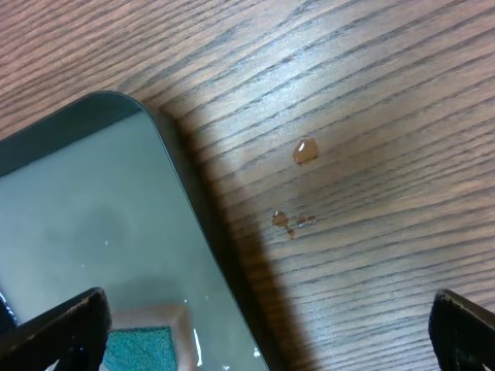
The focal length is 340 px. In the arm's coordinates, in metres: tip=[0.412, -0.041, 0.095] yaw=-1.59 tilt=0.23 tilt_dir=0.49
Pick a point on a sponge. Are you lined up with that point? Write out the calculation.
Sponge: pixel (142, 345)
Where the gripper would land: (288, 205)
Gap right in the image ≈ -0.080 m
Gap up in the image ≈ -0.081 m
Image right, in the arm's axes = (cos(yaw), sin(yaw)) = (cos(-1.59), sin(-1.59)) = (-0.019, -1.000)
Image up, in the arm's axes = (-sin(yaw), cos(yaw)) = (1.000, -0.019)
Move = gap right · image right + gap up · image up = -0.080 · (-0.019, -1.000) + (-0.081) · (1.000, -0.019) = (-0.079, 0.082) m
Goal = tip + move = (0.412, -0.041) + (-0.079, 0.082) = (0.333, 0.041) m
Distance to move = √((-0.079)² + 0.082²) = 0.114 m
Lined up (within 0.02 m)? 0.114 ≥ 0.02, so no
